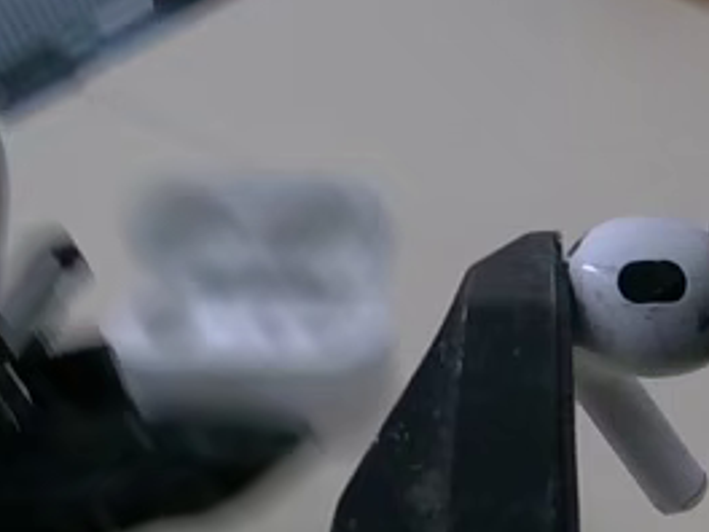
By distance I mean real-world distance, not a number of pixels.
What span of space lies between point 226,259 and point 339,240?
0.024 metres

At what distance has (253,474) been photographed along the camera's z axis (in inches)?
8.81

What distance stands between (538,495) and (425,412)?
12 millimetres

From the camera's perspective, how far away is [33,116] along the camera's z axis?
31.76 inches

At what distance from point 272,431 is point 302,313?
0.025 metres

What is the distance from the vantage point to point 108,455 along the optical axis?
23.7cm

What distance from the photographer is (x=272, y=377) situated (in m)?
0.218

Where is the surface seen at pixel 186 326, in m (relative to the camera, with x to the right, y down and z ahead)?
(-0.033, 0.012, 0.227)

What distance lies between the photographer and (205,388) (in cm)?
22.4

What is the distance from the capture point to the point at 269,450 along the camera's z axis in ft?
0.732

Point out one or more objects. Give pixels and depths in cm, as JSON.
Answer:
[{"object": "earbud", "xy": [637, 304], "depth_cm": 9.0}]

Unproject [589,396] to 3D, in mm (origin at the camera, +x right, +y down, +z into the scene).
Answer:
(23, 13, 103)

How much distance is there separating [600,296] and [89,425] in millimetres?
178

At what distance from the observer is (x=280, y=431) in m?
0.224

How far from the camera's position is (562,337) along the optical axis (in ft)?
0.249

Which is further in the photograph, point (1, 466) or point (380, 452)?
point (1, 466)
